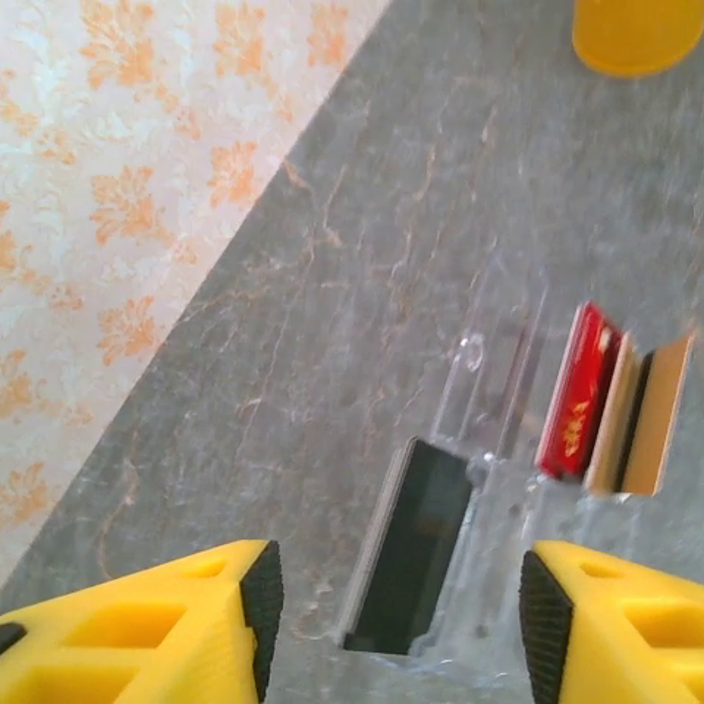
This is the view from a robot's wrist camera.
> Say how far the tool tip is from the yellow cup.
0.424 meters
